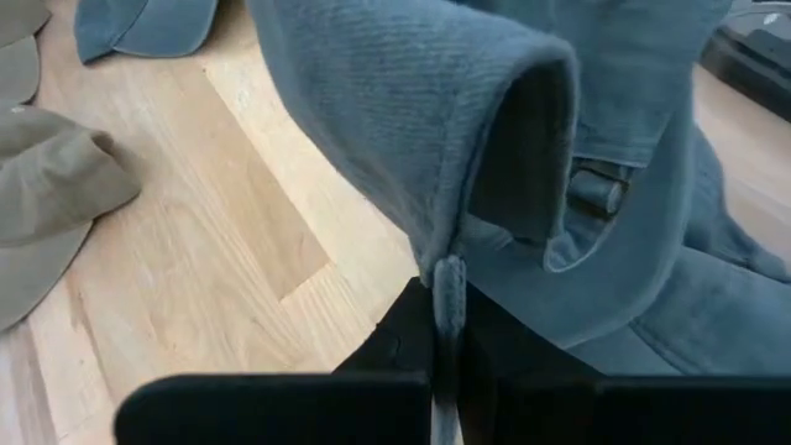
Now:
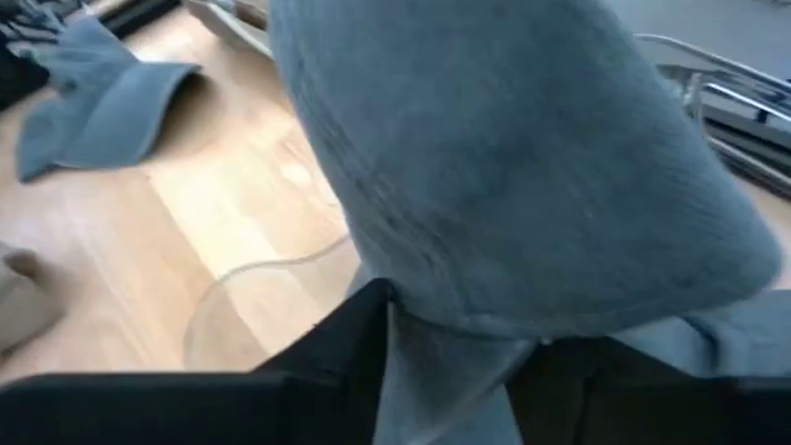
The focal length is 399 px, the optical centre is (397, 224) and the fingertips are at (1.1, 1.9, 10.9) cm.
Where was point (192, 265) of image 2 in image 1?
[251, 159]
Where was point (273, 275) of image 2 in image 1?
[324, 175]
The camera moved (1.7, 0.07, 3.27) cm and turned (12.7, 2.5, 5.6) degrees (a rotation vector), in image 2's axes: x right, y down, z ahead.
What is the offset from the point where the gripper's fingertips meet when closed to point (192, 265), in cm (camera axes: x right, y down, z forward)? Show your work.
Same point in image 1: (251, 159)
Lens distortion: small
With the camera's turn undone = (251, 159) rotated by (-12.7, -2.5, -5.6) degrees = (231, 263)
Shift in x = 231 - 192 = 39 px
Pixels from centre = 231 - 397 = -166 px
Depth = (focal length * move right - pixels from centre * move ahead) / shift = (399 * 1.7 - (-166) * 3.27) / 39 = (678.3 - (-542.82)) / 39 = 1221.12 / 39 = 31.3 cm
Right of the camera = (x - centre x) * depth / focal length = (192 - 397) * 31.3 / 399 = -16.1 cm
Down from the camera = (y - centre y) * depth / focal length = (265 - 224) * 31.3 / 399 = 3.2 cm
From the fingertips = (right, down, depth) - fingertips = (-16.1, 3.2, 31.3) - (1.1, 1.9, 10.9) = (-17.2, 1.3, 20.4) cm
Would the fingertips close on that exact spot? no
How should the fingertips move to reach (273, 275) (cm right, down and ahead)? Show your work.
Same point in image 1: (324, 175)
Lens distortion: small
With the camera's turn undone = (324, 175) rotated by (-12.7, -2.5, -5.6) degrees = (306, 272)
Shift in x = 306 - 273 = 33 px
Pixels from centre = 306 - 397 = -91 px
Depth = (focal length * move right - pixels from centre * move ahead) / shift = (399 * 1.7 - (-91) * 3.27) / 33 = (678.3 - (-297.57)) / 33 = 975.87 / 33 = 29.6 cm
Right of the camera = (x - centre x) * depth / focal length = (273 - 397) * 29.6 / 399 = -9.2 cm
Down from the camera = (y - centre y) * depth / focal length = (275 - 224) * 29.6 / 399 = 3.8 cm
From the fingertips = (right, down, depth) - fingertips = (-9.2, 3.8, 29.6) - (1.1, 1.9, 10.9) = (-10.3, 1.9, 18.7) cm
Would the fingertips close on that exact spot? no
